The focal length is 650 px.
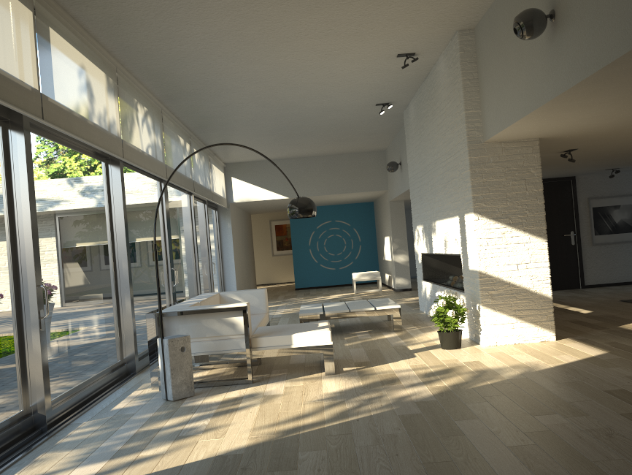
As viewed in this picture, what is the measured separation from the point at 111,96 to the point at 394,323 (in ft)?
13.3

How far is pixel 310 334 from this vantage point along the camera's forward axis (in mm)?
5431

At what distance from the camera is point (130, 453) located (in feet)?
12.0

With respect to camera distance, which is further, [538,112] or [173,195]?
[173,195]

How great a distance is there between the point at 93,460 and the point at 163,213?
4804mm

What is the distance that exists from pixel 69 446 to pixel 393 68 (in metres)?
5.32

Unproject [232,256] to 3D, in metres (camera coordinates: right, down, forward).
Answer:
(-1.80, 0.42, 13.91)

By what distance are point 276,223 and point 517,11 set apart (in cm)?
1651

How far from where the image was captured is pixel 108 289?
600 centimetres

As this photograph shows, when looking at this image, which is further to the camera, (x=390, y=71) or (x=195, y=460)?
(x=390, y=71)

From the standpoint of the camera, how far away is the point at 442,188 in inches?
295

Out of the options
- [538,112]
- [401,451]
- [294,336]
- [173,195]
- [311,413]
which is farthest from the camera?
[173,195]

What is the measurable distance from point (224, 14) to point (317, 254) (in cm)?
1226

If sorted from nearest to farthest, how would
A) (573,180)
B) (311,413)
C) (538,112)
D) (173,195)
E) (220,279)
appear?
(311,413), (538,112), (173,195), (573,180), (220,279)

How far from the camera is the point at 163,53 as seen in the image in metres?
6.22

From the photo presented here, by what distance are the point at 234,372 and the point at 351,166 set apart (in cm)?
862

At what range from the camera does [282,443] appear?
11.8 feet

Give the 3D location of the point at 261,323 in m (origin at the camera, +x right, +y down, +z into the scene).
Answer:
(-0.56, 0.88, 6.67)

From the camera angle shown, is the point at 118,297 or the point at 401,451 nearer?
the point at 401,451

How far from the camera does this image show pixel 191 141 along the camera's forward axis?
10188 mm

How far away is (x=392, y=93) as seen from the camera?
866 centimetres

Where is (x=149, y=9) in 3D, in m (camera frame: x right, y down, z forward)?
(-1.31, -1.79, 5.10)

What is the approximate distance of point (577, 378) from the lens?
181 inches
